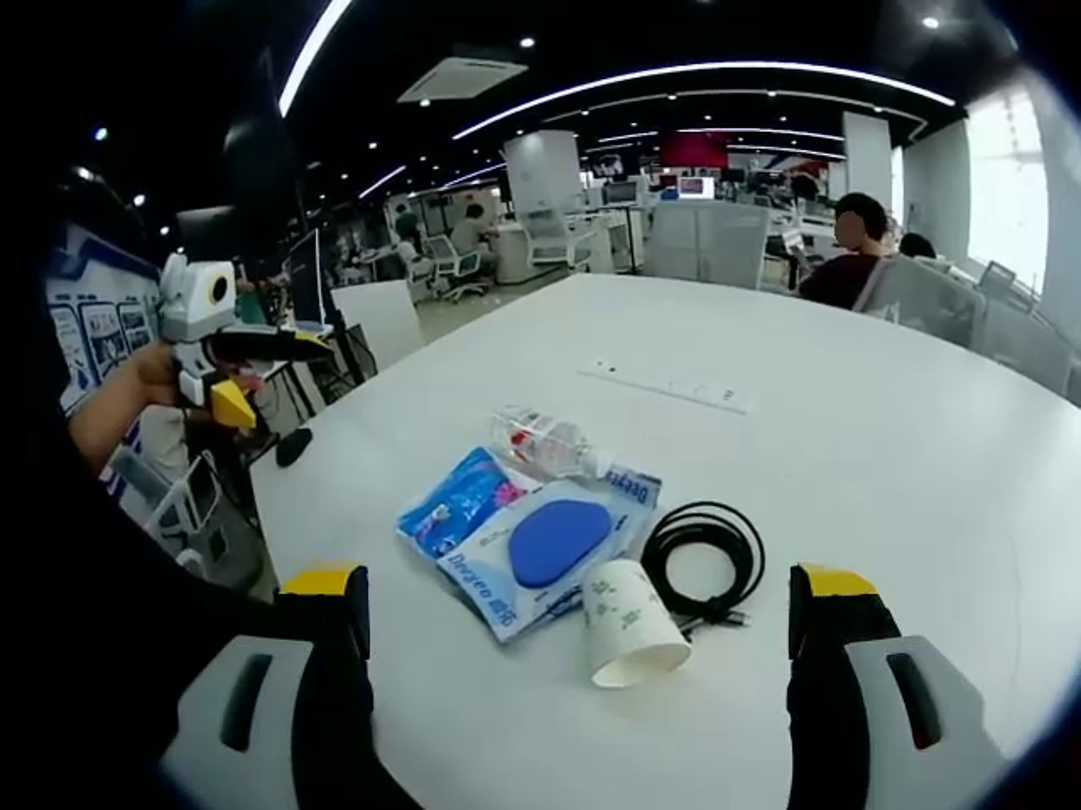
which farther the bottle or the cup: The bottle
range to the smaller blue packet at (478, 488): 386 mm
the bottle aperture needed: 60 mm
